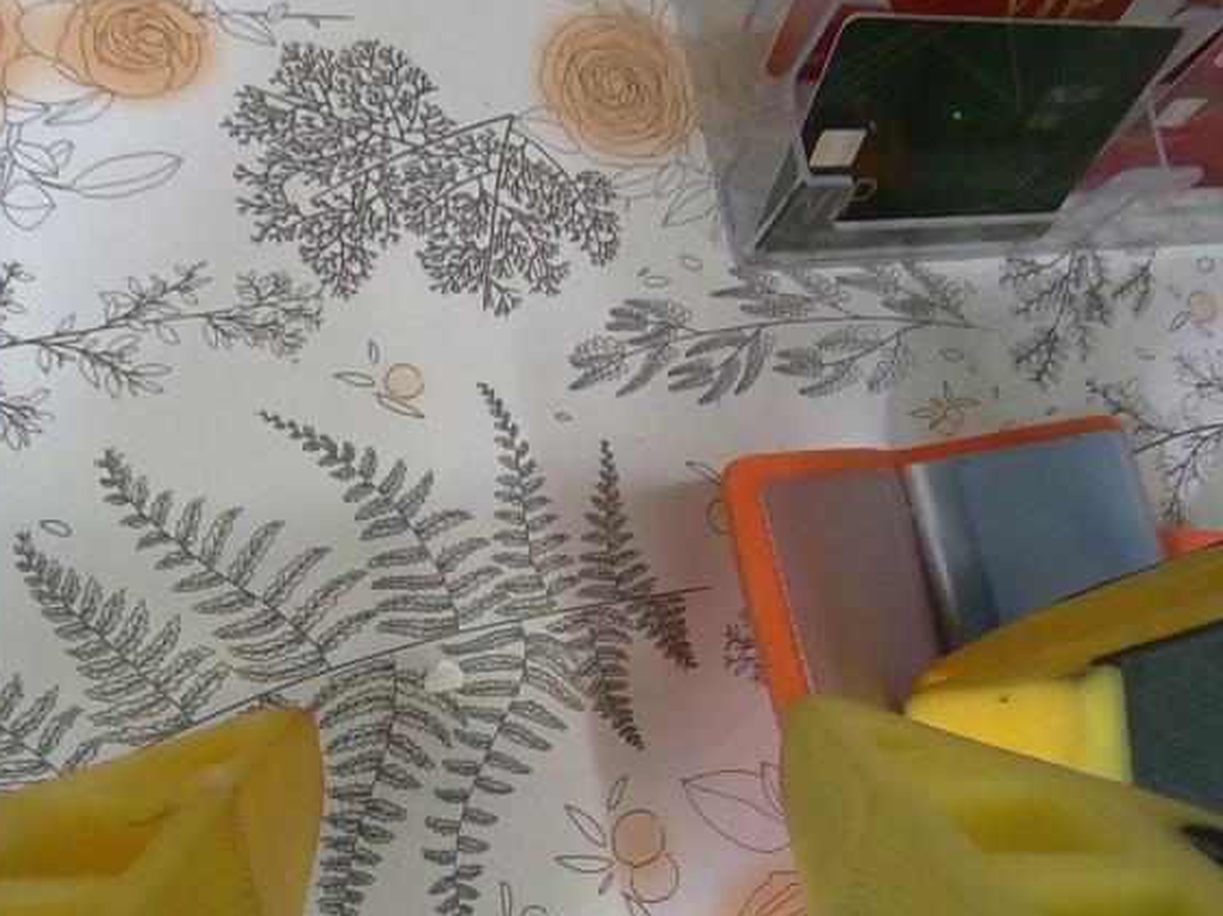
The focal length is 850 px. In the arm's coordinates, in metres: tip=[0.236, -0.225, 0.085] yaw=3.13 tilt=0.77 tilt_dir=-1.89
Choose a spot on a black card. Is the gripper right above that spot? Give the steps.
Black card: at (956, 118)
Where the gripper would land: (447, 715)
Offset right in the picture: about 0.102 m
Offset up in the picture: about 0.120 m
Picture right, in the arm's axes = (cos(yaw), sin(yaw)) = (cos(3.13), sin(3.13)) = (-1.000, 0.012)
Picture up, in the arm's axes = (-sin(yaw), cos(yaw)) = (-0.012, -1.000)
Move = offset right * picture right + offset up * picture up = 0.102 * (-1.000, 0.012) + 0.120 * (-0.012, -1.000) = (-0.103, -0.119) m
Target = tip + move = (0.236, -0.225) + (-0.103, -0.119) = (0.133, -0.344) m
Length of the move = sqrt((-0.103)^2 + (-0.119)^2) = 0.157 m
Lined up (within 0.02 m)? 0.157 >= 0.02, so no
